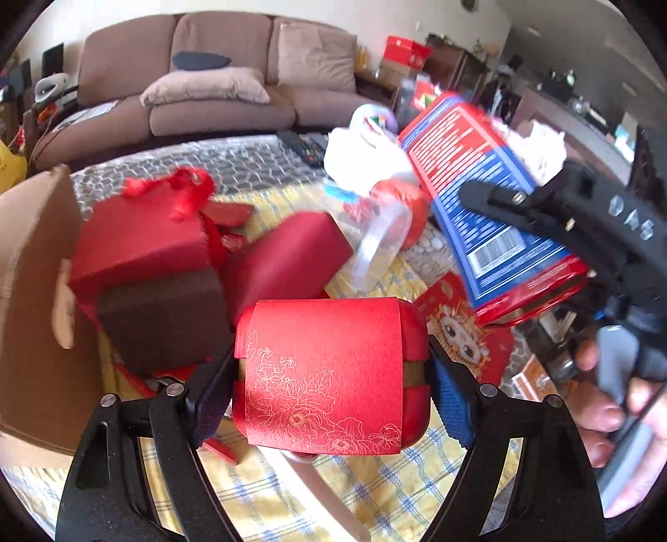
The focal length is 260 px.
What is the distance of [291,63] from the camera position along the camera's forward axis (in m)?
1.18

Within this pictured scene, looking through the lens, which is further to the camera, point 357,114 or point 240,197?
point 357,114

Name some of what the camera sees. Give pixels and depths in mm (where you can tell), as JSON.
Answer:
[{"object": "red tin", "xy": [329, 371], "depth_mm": 83}, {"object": "worktop", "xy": [375, 480], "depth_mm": 170}, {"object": "dark brown box", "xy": [163, 321], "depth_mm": 152}, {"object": "red packet", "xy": [463, 346], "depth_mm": 265}, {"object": "cardboard carton", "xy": [33, 300]}, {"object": "clear plastic tub", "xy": [379, 242]}]

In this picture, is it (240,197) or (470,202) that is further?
(240,197)

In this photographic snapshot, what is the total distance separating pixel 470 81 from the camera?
179.3 cm

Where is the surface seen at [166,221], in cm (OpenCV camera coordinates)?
(-12.8, -3.7, 16.8)

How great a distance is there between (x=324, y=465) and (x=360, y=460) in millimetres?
33

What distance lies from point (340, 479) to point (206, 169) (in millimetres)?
527

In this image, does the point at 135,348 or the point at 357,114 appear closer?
the point at 135,348

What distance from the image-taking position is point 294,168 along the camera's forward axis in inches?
19.72

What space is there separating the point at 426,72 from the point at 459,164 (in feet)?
8.19

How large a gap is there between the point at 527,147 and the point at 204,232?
1.59 metres

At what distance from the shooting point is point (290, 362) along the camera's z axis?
0.09 meters

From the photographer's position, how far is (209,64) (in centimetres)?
74.5

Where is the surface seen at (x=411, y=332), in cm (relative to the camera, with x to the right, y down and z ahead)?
(2.9, 2.3, 8.8)

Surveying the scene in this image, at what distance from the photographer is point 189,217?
0.569 feet

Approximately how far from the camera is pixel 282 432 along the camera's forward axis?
0.08 metres

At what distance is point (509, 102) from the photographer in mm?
2166
